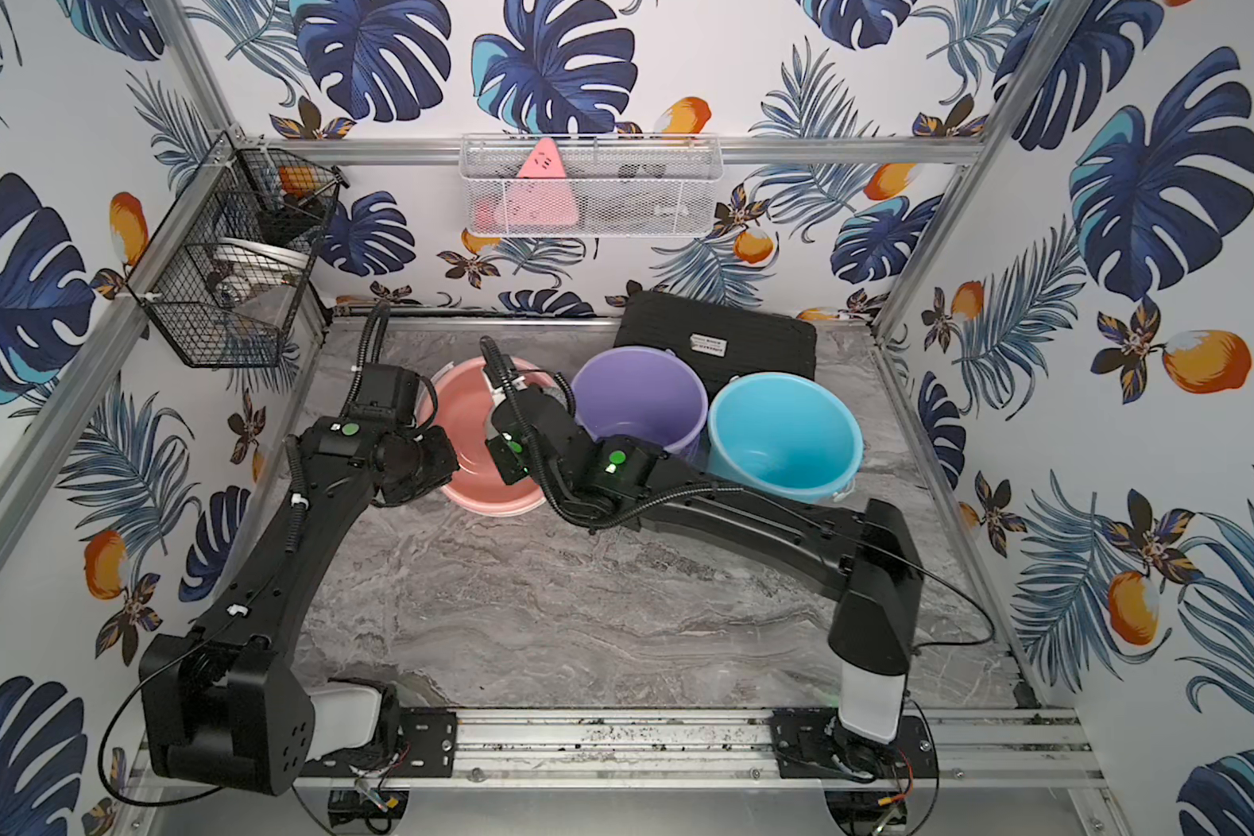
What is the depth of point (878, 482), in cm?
101.0
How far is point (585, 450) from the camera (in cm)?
60.2
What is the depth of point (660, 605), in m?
0.88
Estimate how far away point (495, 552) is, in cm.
92.9
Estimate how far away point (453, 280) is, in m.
1.21
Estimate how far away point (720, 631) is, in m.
0.86
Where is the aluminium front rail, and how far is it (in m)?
(497, 749), 0.767 m
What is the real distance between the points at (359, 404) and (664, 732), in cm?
57.2
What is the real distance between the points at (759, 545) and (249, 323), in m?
0.65
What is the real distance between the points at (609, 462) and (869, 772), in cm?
47.4
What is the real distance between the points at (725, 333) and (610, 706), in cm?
67.0
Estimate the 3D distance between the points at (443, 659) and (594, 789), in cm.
25.6
